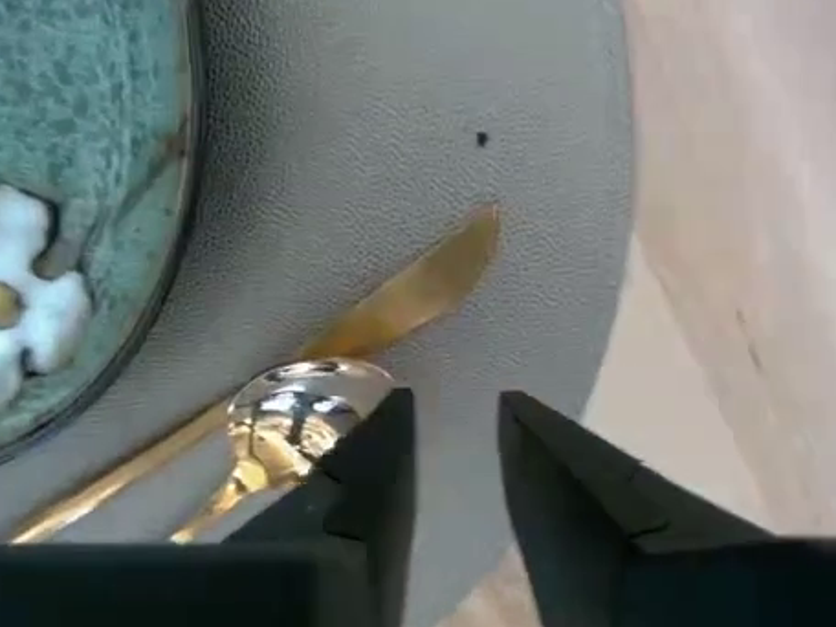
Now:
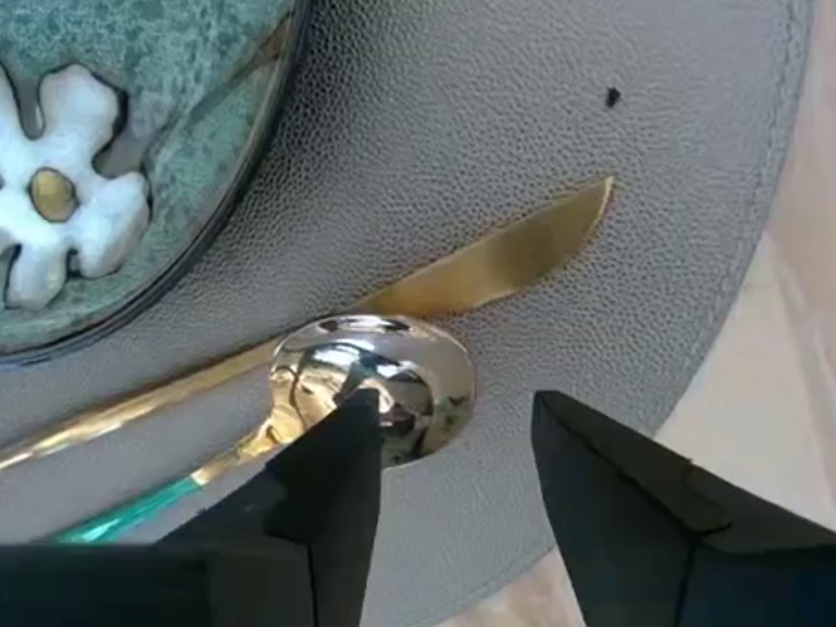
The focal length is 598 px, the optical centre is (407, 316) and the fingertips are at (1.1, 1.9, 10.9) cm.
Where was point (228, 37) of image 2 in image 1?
[138, 141]
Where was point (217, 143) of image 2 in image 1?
[143, 235]
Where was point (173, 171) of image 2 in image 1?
[107, 265]
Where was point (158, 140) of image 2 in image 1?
[90, 240]
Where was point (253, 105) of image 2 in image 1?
[170, 197]
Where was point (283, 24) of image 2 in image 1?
[183, 127]
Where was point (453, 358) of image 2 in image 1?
[382, 387]
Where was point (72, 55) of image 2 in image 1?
out of view
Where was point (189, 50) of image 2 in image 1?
[105, 157]
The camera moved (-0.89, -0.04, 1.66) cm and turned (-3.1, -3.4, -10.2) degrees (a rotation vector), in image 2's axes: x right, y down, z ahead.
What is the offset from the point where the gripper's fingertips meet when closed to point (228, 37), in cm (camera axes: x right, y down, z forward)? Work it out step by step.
Same point in image 1: (138, 141)
Lens distortion: small
Without the rotation = (138, 141) rotated by (3.1, 3.4, 10.2) degrees = (212, 68)
Disparity in y = 68 - 37 = 31 px
Pixels from centre = 68 - 316 = -248 px
Depth = (focal length · move down - pixels from centre · move ahead) / disparity = (598 · (-0.04) - (-248) · 1.66) / 31 = (-23.92 - (-411.68)) / 31 = 387.76 / 31 = 12.5 cm
Right of the camera = (x - centre x) · depth / focal length = (228 - 407) · 12.5 / 598 = -3.7 cm
Down from the camera = (y - centre y) · depth / focal length = (37 - 316) · 12.5 / 598 = -5.8 cm
Offset = (right, down, depth) - fingertips = (-3.7, -5.8, 12.5) - (1.1, 1.9, 10.9) = (-4.8, -7.7, 1.6) cm
If I closed now, would that point be between the fingertips? no
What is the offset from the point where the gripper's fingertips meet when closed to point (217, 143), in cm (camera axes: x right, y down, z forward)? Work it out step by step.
Same point in image 1: (143, 235)
Lens distortion: small
Without the rotation = (143, 235) rotated by (3.1, 3.4, 10.2) degrees = (203, 162)
Disparity in y = 162 - 143 = 19 px
Pixels from centre = 162 - 316 = -154 px
Depth = (focal length · move down - pixels from centre · move ahead) / disparity = (598 · (-0.04) - (-154) · 1.66) / 19 = (-23.92 - (-255.64)) / 19 = 231.72 / 19 = 12.2 cm
Right of the camera = (x - centre x) · depth / focal length = (217 - 407) · 12.2 / 598 = -3.9 cm
Down from the camera = (y - centre y) · depth / focal length = (143 - 316) · 12.2 / 598 = -3.5 cm
Offset = (right, down, depth) - fingertips = (-3.9, -3.5, 12.2) - (1.1, 1.9, 10.9) = (-5.0, -5.4, 1.3) cm
If I closed now, would that point be between the fingertips? no
